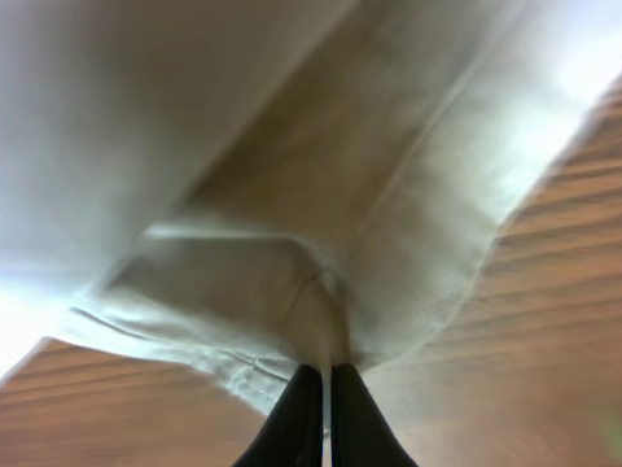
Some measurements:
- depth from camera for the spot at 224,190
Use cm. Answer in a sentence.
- The camera sees the spot at 224,190 at a depth of 11.2 cm.
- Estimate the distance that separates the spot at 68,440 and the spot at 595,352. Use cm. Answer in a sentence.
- Measured in 3D, the distance from the spot at 68,440 to the spot at 595,352 is 19.8 cm.
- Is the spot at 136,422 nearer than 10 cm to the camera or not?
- no
